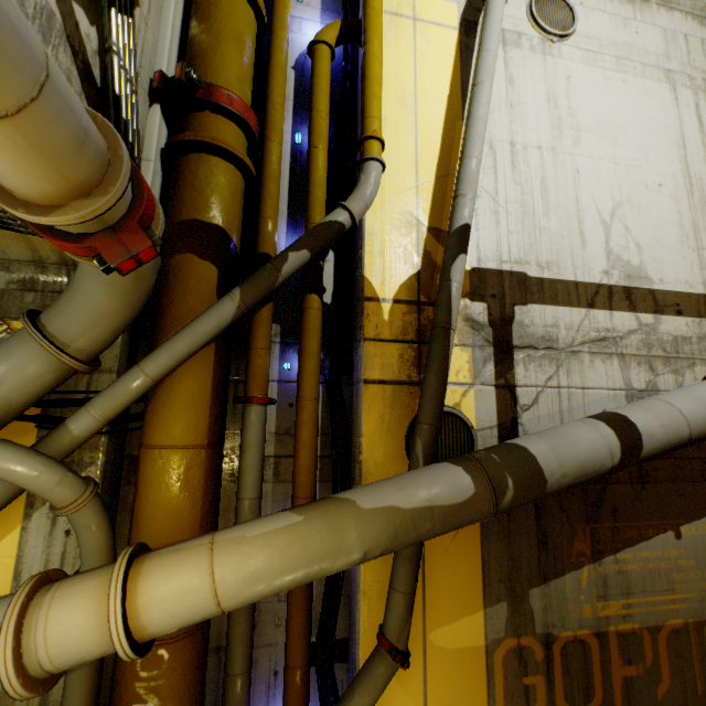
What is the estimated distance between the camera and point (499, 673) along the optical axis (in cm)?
359

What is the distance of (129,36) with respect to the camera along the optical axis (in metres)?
2.81

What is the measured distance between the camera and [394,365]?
393cm

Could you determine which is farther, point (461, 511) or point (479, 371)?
point (479, 371)

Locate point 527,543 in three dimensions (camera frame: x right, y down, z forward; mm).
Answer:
(1922, 2092, 3881)

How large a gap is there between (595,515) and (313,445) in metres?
3.37

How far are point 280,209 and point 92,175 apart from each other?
300 centimetres

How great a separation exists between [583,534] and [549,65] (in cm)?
639

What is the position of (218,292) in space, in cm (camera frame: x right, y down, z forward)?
(-134, -60, 353)

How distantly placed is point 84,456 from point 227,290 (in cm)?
201

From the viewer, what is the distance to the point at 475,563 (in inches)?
147

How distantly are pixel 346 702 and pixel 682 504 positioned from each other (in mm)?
4453

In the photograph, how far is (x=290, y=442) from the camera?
4012mm

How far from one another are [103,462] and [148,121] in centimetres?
337

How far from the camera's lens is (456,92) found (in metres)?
4.75

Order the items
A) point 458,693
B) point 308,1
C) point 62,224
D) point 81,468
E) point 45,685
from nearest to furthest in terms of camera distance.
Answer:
1. point 62,224
2. point 45,685
3. point 81,468
4. point 458,693
5. point 308,1

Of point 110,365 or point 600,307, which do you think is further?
point 600,307

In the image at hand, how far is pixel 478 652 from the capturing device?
141 inches

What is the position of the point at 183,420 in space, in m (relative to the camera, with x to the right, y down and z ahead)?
(-1.53, 0.61, 3.19)

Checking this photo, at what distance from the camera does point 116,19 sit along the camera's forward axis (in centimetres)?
261

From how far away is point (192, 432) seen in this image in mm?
3203

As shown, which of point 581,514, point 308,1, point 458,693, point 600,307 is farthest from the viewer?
point 308,1
